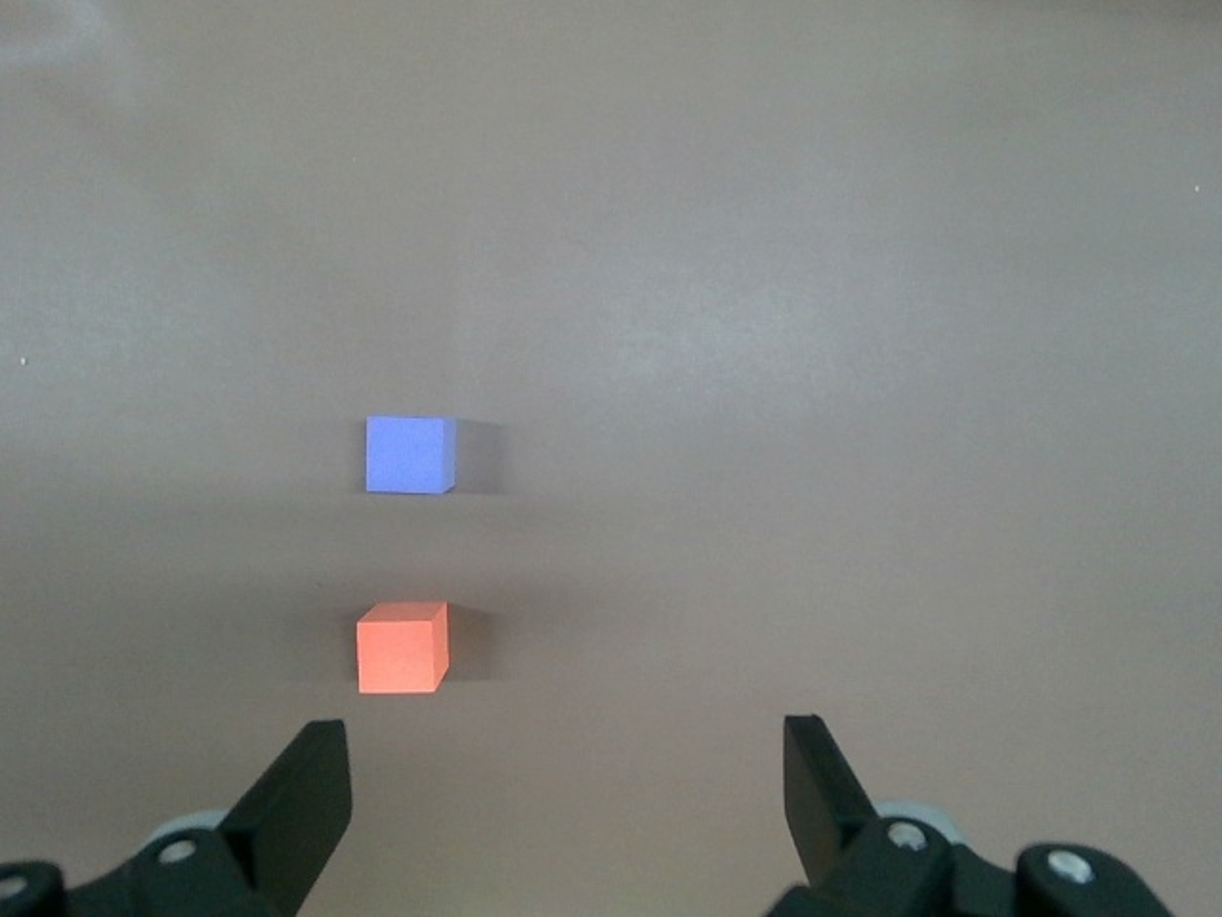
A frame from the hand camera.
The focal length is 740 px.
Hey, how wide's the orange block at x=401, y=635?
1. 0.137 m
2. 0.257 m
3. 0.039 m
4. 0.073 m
4
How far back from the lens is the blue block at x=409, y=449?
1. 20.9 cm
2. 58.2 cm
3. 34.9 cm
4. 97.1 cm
2
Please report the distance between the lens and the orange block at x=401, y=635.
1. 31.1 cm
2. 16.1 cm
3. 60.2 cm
3
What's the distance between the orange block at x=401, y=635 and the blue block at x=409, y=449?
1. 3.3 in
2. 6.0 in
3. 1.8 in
2
